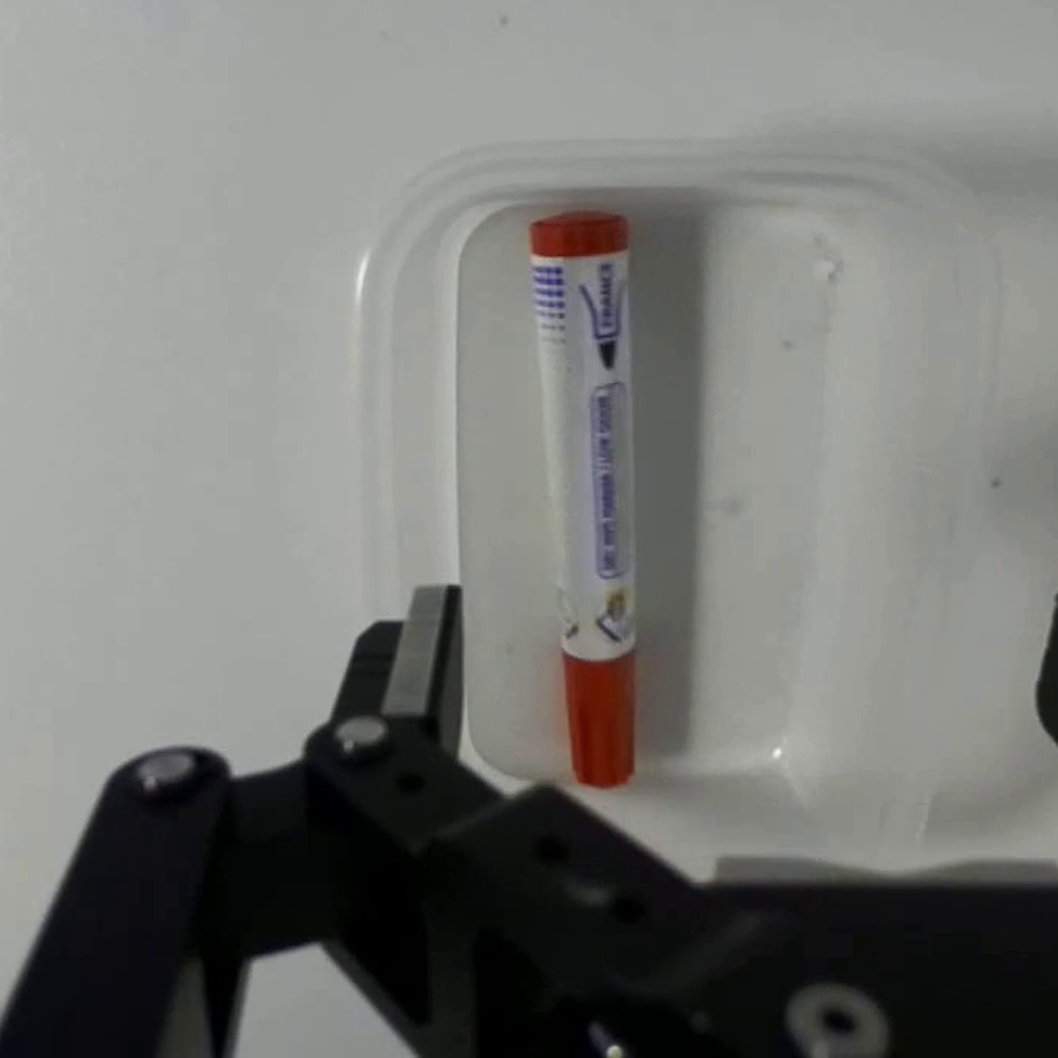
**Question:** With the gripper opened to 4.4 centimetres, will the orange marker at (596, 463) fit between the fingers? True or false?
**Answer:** true

